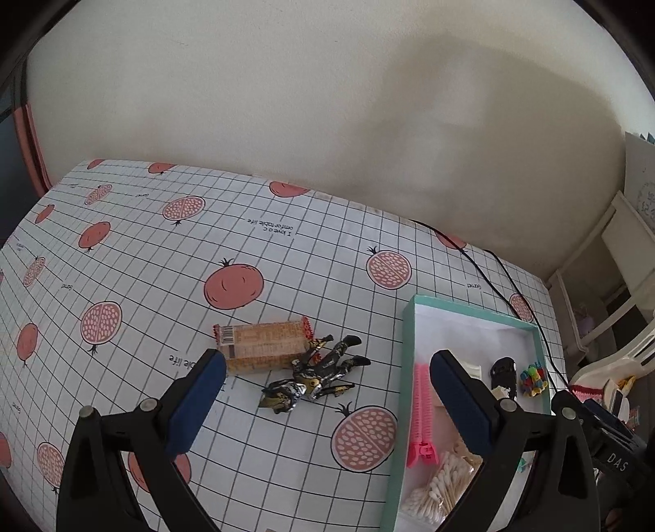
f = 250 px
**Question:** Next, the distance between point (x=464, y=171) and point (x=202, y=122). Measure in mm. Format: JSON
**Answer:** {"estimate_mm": 482}

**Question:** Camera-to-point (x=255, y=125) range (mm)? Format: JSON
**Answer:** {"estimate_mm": 364}

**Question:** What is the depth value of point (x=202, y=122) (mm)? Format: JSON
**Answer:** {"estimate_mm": 364}

